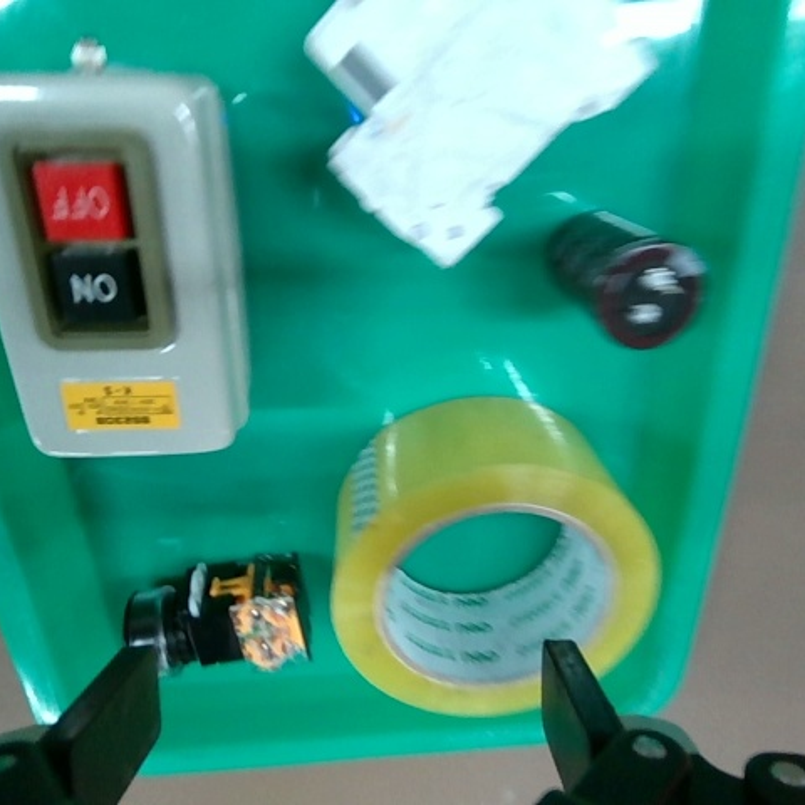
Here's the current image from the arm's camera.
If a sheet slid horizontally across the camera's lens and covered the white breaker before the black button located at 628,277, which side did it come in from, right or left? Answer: left
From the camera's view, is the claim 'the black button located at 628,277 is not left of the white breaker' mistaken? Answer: no
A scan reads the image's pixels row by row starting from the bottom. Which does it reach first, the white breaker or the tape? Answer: the tape
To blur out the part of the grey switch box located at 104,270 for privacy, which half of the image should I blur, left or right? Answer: left
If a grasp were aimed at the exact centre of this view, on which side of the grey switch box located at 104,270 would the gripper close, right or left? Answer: right
